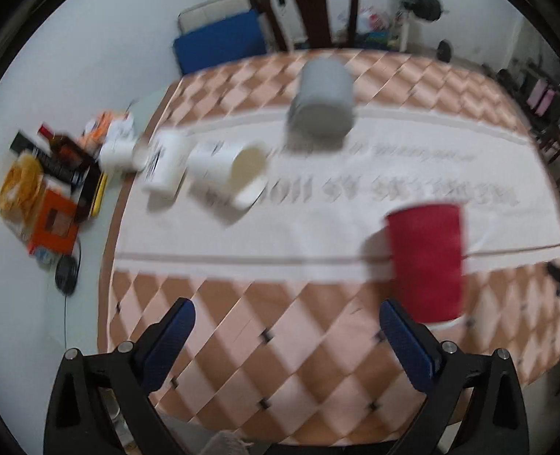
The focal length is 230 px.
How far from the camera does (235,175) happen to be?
24.4 cm

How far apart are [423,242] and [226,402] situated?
0.265 metres

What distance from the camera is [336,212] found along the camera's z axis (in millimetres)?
251

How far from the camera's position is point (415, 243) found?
0.534ft

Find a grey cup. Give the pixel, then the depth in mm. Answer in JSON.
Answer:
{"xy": [322, 102], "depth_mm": 221}

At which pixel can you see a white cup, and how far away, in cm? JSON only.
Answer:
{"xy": [229, 172], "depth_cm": 22.0}

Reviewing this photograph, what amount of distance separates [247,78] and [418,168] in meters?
0.357

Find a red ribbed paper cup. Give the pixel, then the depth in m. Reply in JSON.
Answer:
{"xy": [425, 260], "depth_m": 0.158}

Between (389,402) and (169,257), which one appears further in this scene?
(169,257)

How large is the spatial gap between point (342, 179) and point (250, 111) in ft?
0.653

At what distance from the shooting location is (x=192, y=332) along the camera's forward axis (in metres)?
0.232

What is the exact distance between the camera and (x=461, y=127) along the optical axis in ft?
0.847

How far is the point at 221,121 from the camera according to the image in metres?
0.342

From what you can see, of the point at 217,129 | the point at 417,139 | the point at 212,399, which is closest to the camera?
the point at 212,399

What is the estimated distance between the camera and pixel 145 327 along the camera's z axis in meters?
0.243

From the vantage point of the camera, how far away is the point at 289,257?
243 mm

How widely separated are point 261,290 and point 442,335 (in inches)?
8.40

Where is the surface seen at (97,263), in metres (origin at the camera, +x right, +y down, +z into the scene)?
(-0.328, 0.061, 0.300)

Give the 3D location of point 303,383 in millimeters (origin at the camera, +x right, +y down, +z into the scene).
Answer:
(23, 163, 192)

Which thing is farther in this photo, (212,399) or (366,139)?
(366,139)
